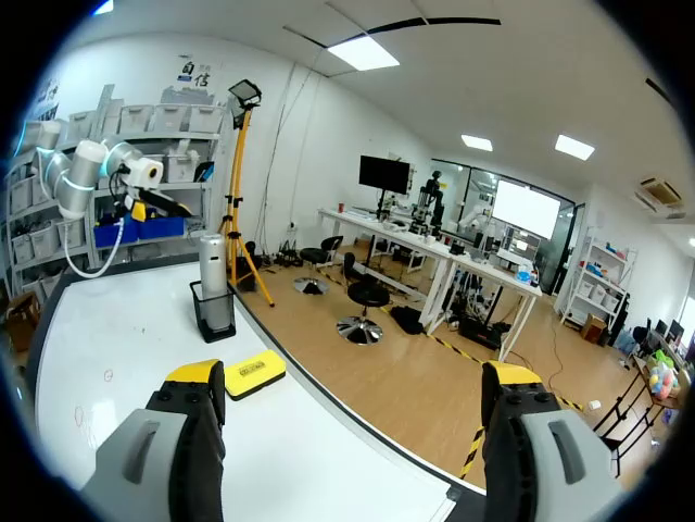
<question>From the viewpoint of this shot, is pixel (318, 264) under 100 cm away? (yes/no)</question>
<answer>no</answer>
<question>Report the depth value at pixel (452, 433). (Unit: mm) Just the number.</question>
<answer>954</answer>
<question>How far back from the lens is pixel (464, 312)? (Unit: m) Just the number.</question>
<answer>2.356</answer>
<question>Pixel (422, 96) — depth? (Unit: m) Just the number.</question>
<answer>2.537</answer>
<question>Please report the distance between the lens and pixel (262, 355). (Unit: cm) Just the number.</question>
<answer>34.2</answer>
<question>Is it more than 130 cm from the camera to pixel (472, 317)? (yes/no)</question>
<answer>yes</answer>
